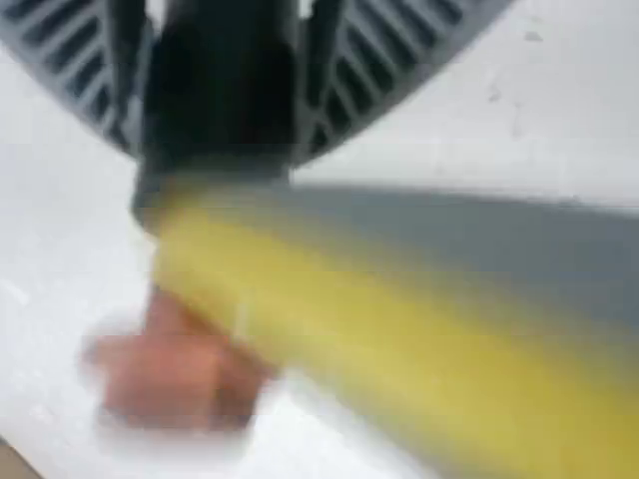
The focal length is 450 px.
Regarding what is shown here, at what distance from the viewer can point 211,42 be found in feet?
0.27

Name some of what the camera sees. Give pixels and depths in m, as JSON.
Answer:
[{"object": "black cylindrical sleeve", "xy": [225, 70], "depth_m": 0.082}]

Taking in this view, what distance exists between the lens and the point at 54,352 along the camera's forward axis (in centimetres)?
24.4

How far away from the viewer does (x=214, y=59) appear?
0.08 meters
